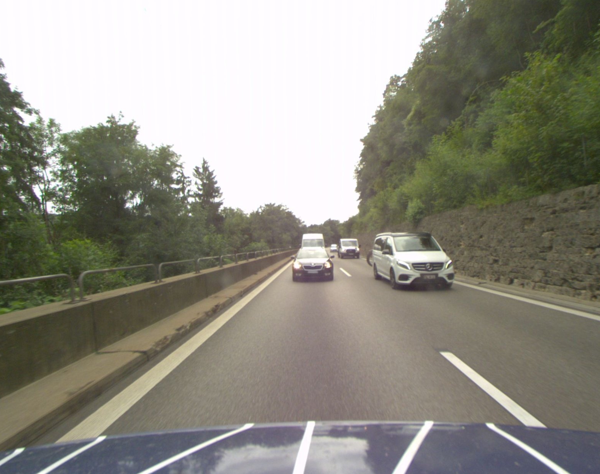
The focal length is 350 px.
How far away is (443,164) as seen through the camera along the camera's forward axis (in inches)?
774

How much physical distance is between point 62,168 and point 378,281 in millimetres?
22972

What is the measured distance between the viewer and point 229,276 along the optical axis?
41.3ft

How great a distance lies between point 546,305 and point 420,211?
1455 centimetres

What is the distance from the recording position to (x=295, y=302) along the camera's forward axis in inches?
404

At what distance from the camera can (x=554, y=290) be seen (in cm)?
884

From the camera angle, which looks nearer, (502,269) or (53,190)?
(502,269)

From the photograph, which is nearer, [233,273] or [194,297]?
[194,297]

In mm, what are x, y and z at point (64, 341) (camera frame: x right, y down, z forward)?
(-2861, 1281, 4321)

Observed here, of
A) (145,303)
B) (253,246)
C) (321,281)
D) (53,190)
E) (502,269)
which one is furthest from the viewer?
(253,246)

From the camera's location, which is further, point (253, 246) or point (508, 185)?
point (253, 246)

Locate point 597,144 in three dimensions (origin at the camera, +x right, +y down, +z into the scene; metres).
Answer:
(7.58, -2.33, 8.67)

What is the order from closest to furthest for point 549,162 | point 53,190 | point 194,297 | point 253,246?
point 194,297
point 549,162
point 53,190
point 253,246

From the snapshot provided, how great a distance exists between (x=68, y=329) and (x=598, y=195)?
11.0 meters

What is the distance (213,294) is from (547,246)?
9692mm

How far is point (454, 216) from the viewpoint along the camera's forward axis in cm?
1714

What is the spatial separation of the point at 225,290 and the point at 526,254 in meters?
9.67

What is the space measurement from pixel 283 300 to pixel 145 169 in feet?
53.1

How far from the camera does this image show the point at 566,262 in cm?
871

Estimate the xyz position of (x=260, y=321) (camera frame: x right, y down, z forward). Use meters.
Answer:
(-0.87, 1.88, 7.77)

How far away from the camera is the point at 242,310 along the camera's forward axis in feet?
30.0

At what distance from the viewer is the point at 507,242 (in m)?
11.7

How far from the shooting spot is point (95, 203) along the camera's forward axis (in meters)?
21.4
